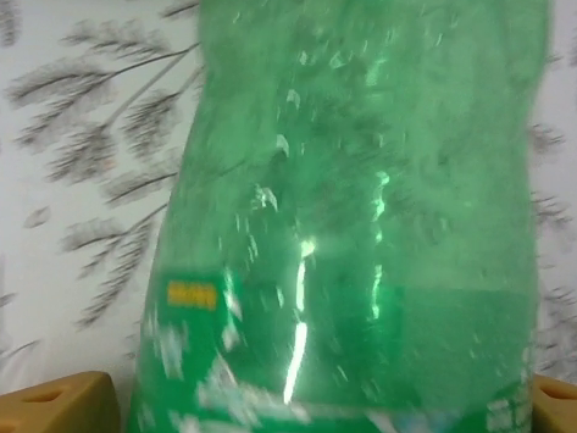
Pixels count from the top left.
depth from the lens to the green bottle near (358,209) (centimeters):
7.0
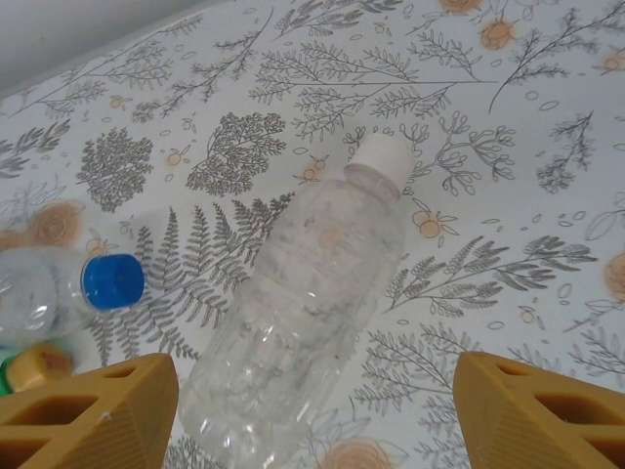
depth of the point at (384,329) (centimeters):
21.0
